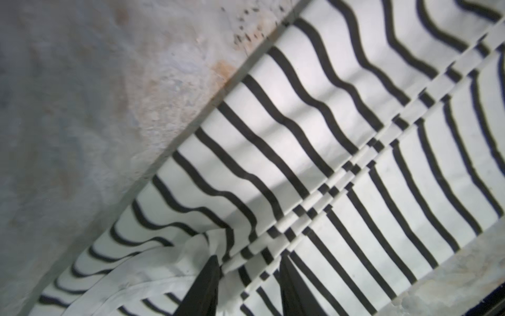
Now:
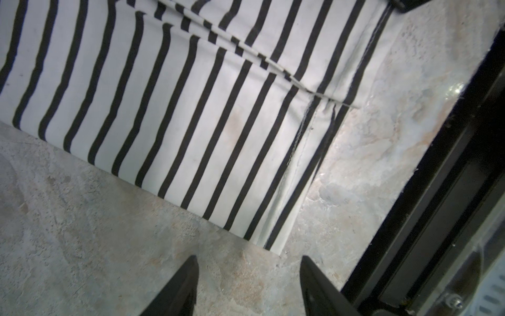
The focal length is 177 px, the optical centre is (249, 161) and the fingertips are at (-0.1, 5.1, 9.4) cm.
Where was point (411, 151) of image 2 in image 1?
[485, 287]
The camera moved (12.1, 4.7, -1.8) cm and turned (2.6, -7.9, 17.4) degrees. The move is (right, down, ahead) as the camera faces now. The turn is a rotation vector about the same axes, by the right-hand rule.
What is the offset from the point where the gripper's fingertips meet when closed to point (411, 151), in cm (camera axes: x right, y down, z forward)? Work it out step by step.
In image 1: (485, 287)
Lens distortion: small
Without the rotation = (485, 287) rotated by (-2.6, 7.9, -17.4) degrees = (619, 230)
Parallax in x = 619 - 411 = 208 px
Pixels from centre = 619 - 249 = 370 px
Depth = (focal length * move right - pixels from centre * move ahead) / parallax = (177 * 12.1 - 370 * (-1.8)) / 208 = (2141.7 - (-666)) / 208 = 2807.7 / 208 = 13.5 cm
Right of the camera = (x - centre x) * depth / focal length = (411 - 249) * 13.5 / 177 = 12.4 cm
Down from the camera = (y - centre y) * depth / focal length = (151 - 161) * 13.5 / 177 = -0.8 cm
From the fingertips = (right, down, depth) - fingertips = (12.4, -0.8, 13.5) - (-0.1, 5.1, 9.4) = (12.5, -5.9, 4.1) cm
Between the fingers? no
